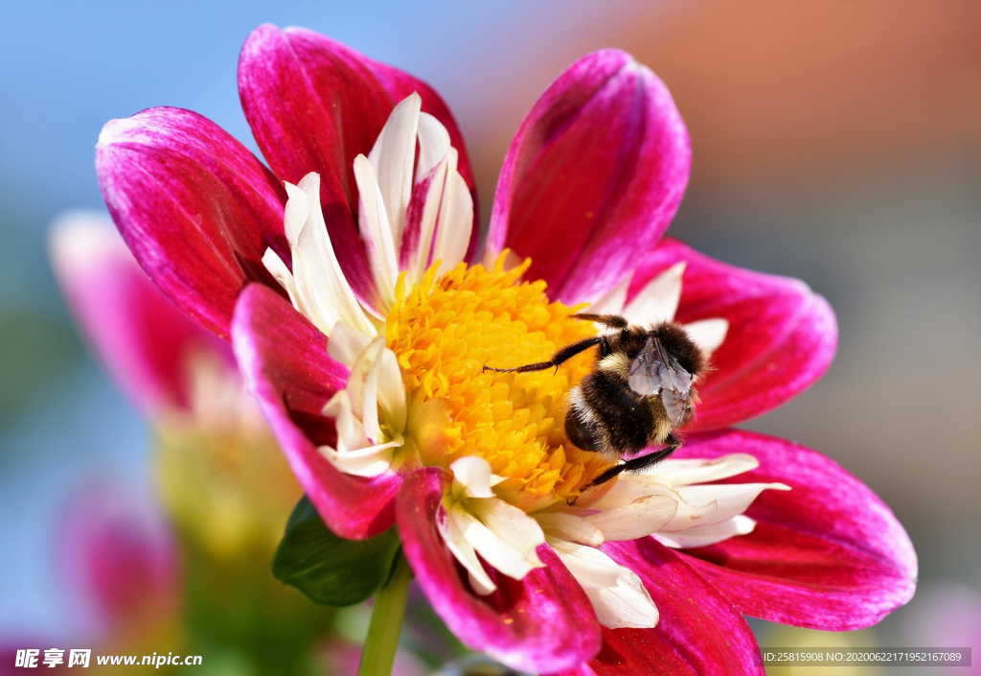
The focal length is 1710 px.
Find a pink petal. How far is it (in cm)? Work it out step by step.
Position in the image: (327, 120)
Edges: (274, 26), (372, 294)
Size in pixels = √((372 − 274)² + (294 − 26)²) = 285 px
Real size ≈ 2.8 cm
Depth = focal length × real size / size in pixels = 1710 × 2.8 / 285 = 16.8 cm
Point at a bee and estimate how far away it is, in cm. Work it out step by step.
Position in the image: (628, 391)
Edges: (587, 485), (678, 326)
Size in pixels = √((678 − 587)² + (485 − 326)²) = 183 px
Real size ≈ 1.8 cm
Depth = focal length × real size / size in pixels = 1710 × 1.8 / 183 = 16.8 cm
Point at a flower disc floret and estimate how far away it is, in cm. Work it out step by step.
Position in the image: (494, 401)
Edges: (434, 268), (561, 500)
Size in pixels = √((561 − 434)² + (500 − 268)²) = 264 px
Real size ≈ 2.6 cm
Depth = focal length × real size / size in pixels = 1710 × 2.6 / 264 = 16.8 cm
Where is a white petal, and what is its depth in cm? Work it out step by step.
Position in the image: (318, 264)
Edges: (292, 185), (335, 322)
Size in pixels = √((335 − 292)² + (322 − 185)²) = 144 px
Real size ≈ 1.3 cm
Depth = focal length × real size / size in pixels = 1710 × 1.3 / 144 = 15.4 cm
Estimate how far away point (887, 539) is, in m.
0.17
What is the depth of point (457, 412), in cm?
16.2
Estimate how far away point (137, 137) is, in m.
0.15
